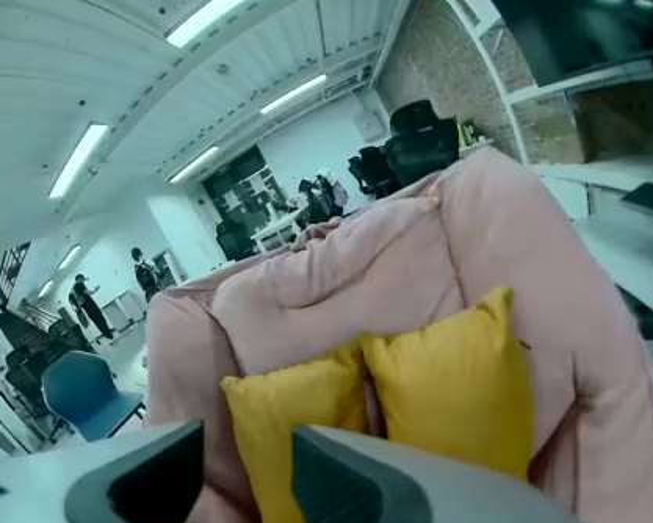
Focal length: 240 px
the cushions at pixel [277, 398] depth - 24 cm
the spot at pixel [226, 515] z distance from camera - 19 cm
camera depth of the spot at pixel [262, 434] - 22 cm
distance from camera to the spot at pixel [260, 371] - 32 cm
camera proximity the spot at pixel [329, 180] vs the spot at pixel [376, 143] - The spot at pixel [329, 180]
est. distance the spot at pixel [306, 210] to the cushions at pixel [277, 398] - 353 cm
